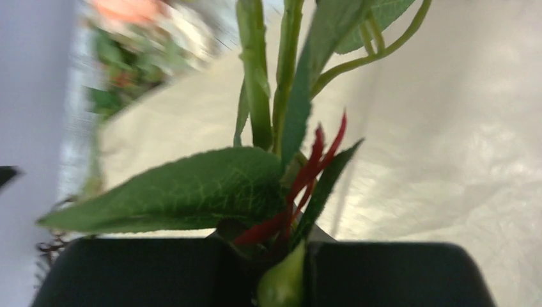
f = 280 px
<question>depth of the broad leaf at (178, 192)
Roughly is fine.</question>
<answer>Looks like 8 cm.</answer>
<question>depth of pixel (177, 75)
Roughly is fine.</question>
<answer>Looks like 37 cm.</answer>
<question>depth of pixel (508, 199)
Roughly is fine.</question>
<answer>Looks like 22 cm.</answer>
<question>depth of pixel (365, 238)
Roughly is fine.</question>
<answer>Looks like 28 cm.</answer>
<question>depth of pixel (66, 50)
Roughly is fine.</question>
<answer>Looks like 53 cm.</answer>
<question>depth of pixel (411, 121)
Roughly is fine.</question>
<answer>Looks like 25 cm.</answer>
